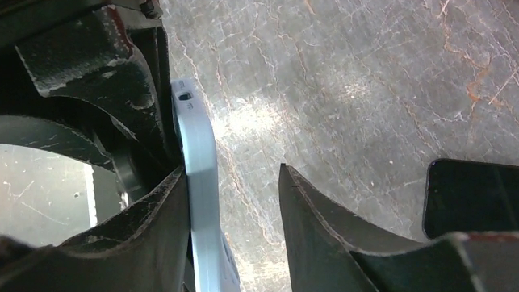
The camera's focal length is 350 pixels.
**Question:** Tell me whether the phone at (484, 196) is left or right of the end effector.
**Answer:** right

